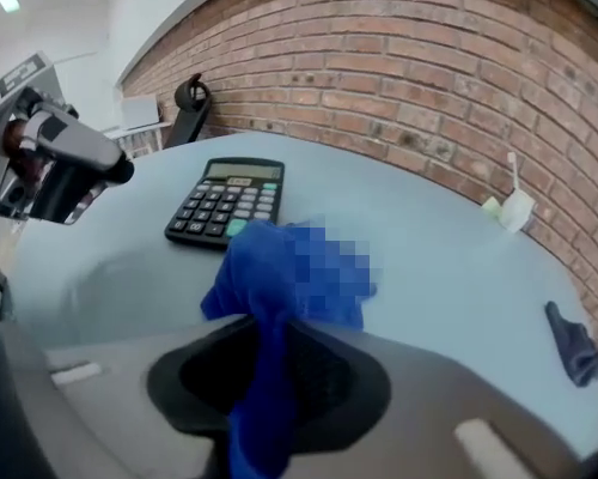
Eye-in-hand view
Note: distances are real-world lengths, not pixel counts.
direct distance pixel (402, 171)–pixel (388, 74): 27.1 cm
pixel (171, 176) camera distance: 29.6 cm
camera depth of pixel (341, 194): 30.9 cm
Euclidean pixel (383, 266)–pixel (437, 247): 11.4 cm
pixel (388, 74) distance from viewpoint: 35.6 cm
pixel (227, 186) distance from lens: 20.9 cm
